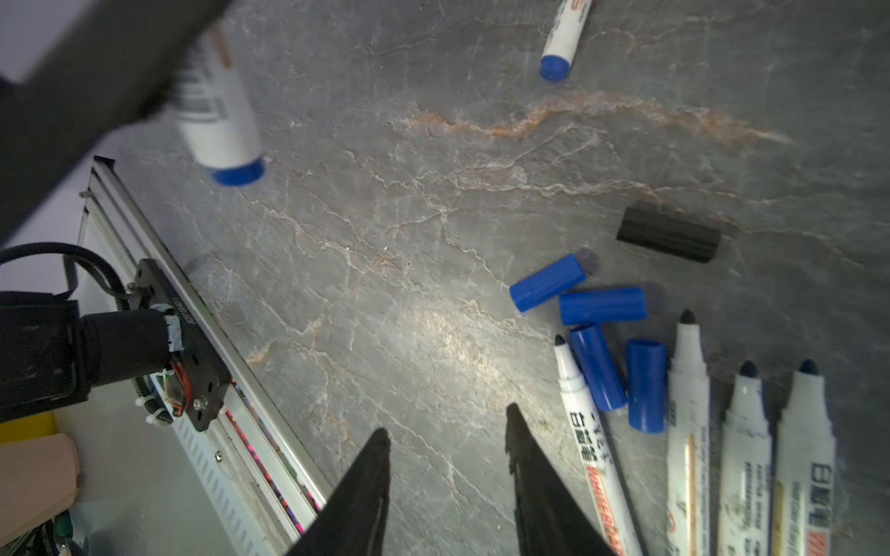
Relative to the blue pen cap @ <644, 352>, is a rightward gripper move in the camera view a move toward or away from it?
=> Toward
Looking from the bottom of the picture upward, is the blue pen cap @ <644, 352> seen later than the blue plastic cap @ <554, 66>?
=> No
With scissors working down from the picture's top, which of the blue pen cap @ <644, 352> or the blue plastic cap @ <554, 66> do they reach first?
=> The blue plastic cap
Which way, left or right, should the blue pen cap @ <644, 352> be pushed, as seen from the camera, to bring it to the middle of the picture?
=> Left
